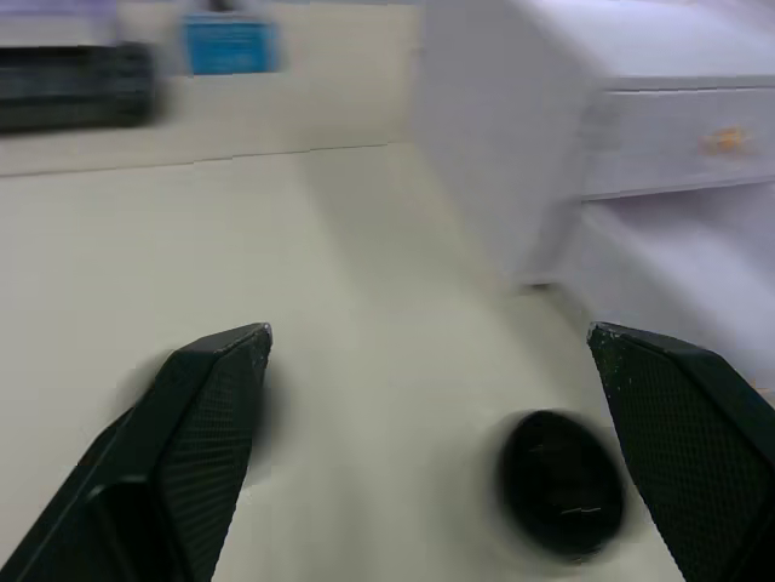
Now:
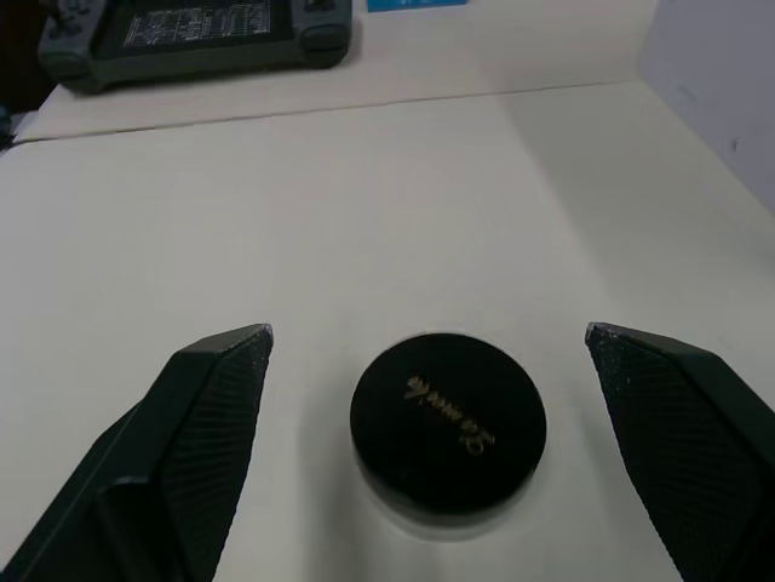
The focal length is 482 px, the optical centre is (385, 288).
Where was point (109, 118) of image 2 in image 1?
out of view
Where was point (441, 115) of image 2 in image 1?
[240, 171]
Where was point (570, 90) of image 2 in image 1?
[348, 150]
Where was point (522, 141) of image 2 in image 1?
[304, 192]
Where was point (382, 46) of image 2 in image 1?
[193, 108]
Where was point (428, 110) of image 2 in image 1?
[229, 167]
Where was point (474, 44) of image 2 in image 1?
[274, 109]
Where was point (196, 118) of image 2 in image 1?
[3, 172]
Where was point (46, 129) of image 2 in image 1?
out of view
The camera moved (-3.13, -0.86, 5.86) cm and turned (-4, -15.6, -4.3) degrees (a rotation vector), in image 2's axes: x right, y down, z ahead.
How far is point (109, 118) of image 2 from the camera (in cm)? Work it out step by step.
Same point in image 1: out of view, so can't triangulate
Depth ≈ 28.2 cm
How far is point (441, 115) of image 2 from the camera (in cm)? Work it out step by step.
Same point in image 1: (240, 171)
Lens distortion: small
Corrected for the turn = (240, 171) rotated by (4, 15.6, 4.3) degrees = (384, 135)
Disparity in x = 384 - 441 = -57 px
Pixels from centre = 384 - 385 = -1 px
Depth = (focal length × move right - pixels from centre × move ahead) / disparity = (482 × (-3.13) - (-1) × 5.86) / (-57) = (-1508.66 - (-5.86)) / (-57) = -1502.8 / (-57) = 26.4 cm
